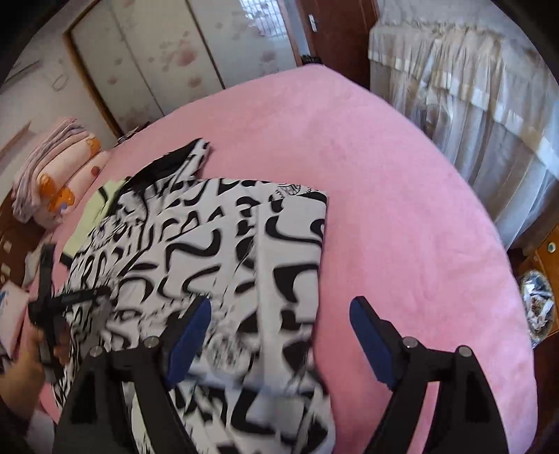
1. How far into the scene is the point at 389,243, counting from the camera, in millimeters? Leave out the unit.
227
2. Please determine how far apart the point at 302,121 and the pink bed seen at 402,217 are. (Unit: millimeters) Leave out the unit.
348
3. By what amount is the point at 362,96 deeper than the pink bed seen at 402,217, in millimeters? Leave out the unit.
232
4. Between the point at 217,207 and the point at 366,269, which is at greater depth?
point at 217,207
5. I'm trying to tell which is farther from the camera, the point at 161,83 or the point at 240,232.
point at 161,83
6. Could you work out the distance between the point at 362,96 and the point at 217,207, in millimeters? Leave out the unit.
506
